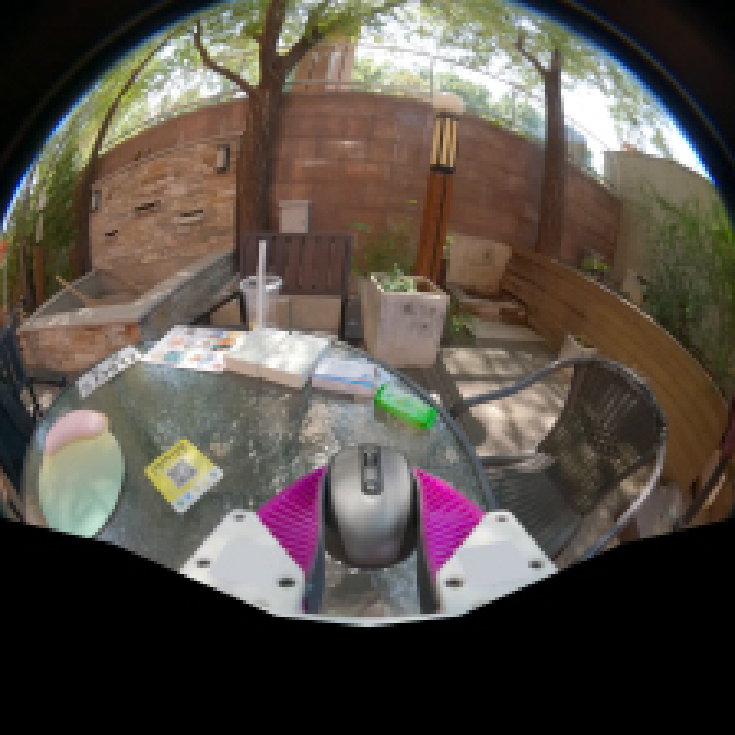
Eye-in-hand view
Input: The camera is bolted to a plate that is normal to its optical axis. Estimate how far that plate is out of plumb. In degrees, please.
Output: 33 deg
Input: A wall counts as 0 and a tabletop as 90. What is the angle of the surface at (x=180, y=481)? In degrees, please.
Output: 89 deg
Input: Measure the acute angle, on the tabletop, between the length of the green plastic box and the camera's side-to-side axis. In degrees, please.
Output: 29 deg
